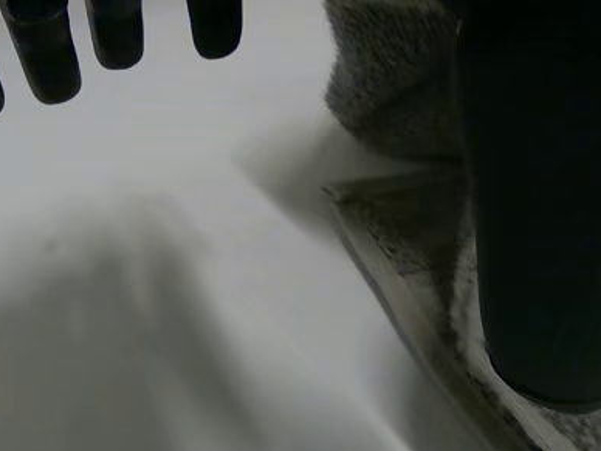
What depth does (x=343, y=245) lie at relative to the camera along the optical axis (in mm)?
371

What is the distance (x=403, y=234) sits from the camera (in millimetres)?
375

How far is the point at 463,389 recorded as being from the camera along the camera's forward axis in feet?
0.961

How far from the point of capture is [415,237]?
373 millimetres

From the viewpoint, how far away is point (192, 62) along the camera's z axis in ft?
1.753

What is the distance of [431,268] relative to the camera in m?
0.353

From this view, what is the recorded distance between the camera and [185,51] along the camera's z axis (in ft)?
1.801

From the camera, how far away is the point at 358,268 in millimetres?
357
